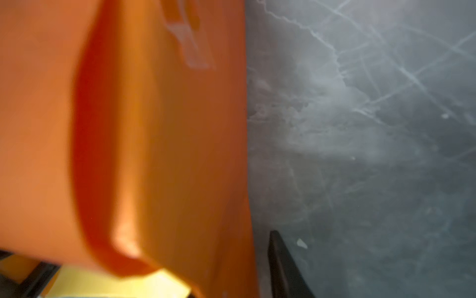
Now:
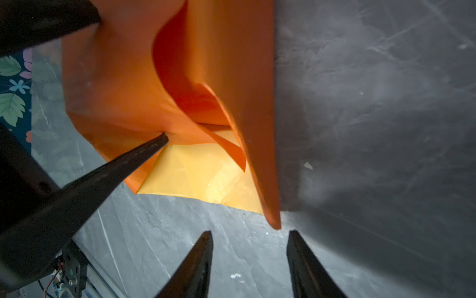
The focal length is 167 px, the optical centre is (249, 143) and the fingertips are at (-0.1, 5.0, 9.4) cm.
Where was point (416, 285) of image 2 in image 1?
out of view
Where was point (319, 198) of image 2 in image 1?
[319, 286]
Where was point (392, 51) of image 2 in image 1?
[379, 115]
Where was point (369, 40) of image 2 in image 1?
[353, 102]
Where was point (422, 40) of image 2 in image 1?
[406, 107]
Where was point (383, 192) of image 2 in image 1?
[392, 275]
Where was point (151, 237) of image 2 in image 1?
out of view
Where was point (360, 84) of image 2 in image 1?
[351, 148]
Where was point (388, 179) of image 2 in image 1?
[394, 258]
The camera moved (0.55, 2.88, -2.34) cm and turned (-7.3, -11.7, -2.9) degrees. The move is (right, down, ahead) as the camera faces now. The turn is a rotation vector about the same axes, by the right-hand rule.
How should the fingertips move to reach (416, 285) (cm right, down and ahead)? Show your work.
Match in image 1: out of view, so can't triangulate
Depth ≈ 9.2 cm
Right of the camera ≈ 9.3 cm
Down from the camera ≈ 7.5 cm
Offset = (right, down, depth) - fingertips = (9.3, 7.5, 9.2) - (-0.1, 5.0, 9.4) = (9.4, 2.5, -0.2) cm
Between the fingers? no
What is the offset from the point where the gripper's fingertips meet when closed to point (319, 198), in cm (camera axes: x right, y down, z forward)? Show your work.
Match in image 1: (319, 286)
Lens distortion: small
Corrected for the turn = (319, 286) rotated by (7.3, 11.7, 2.9) degrees = (346, 269)
Disparity in y = 269 - 198 = 71 px
Pixels from centre = 269 - 143 = 126 px
Depth = (focal length * move down - pixels from centre * move ahead) / disparity = (167 * 2.88 - 126 * (-2.34)) / 71 = (480.96 - (-294.84)) / 71 = 775.8 / 71 = 10.9 cm
Right of the camera ≈ 4.6 cm
Down from the camera ≈ 3.4 cm
Offset = (right, down, depth) - fingertips = (4.6, 3.4, 10.9) - (-0.1, 5.0, 9.4) = (4.7, -1.6, 1.5) cm
Between the fingers? no
